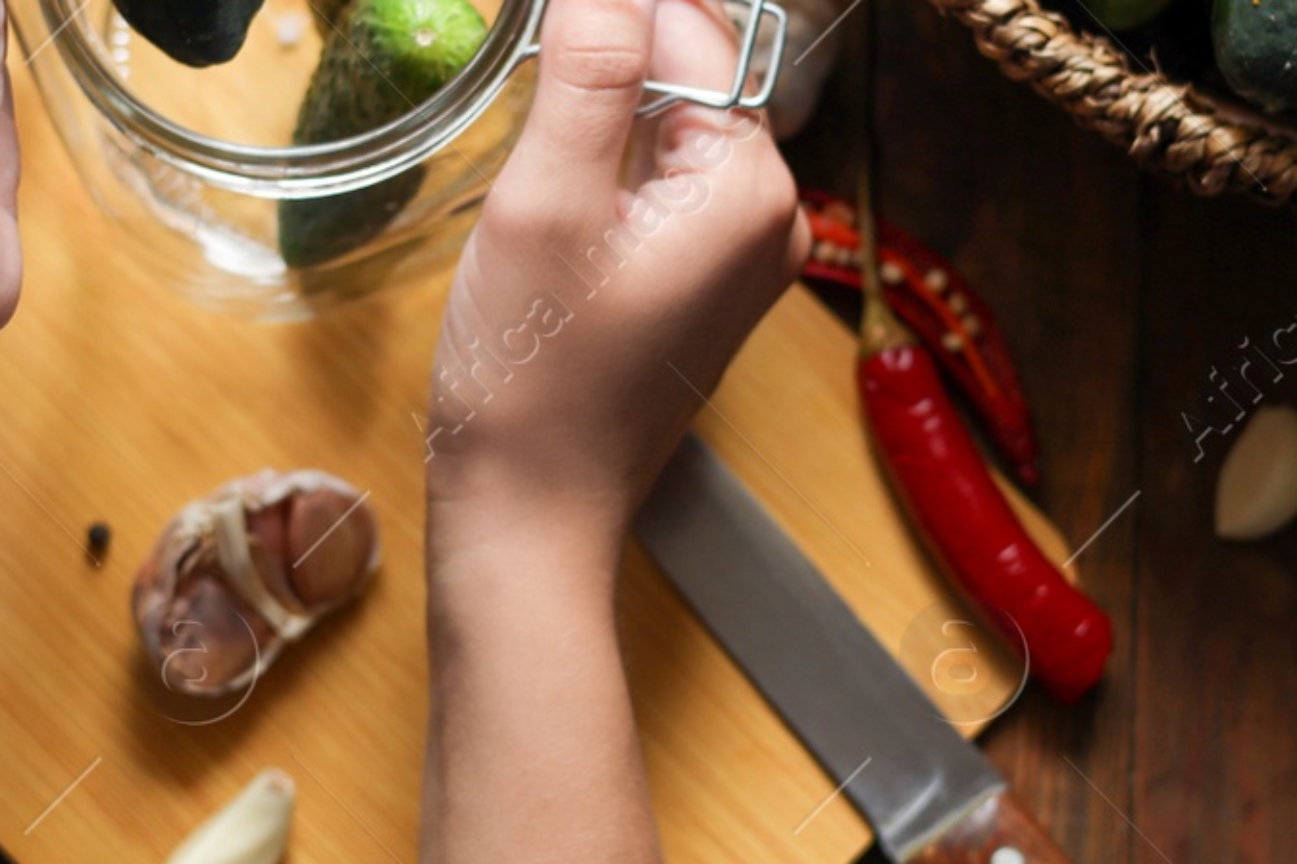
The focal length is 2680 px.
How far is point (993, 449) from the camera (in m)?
0.576
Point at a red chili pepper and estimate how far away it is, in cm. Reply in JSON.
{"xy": [978, 522], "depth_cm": 56.1}
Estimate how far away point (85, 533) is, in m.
0.571
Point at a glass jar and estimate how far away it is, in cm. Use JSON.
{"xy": [245, 110], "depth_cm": 56.5}
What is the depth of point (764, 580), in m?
0.555
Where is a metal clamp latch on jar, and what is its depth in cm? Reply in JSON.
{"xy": [741, 18], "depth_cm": 54.8}
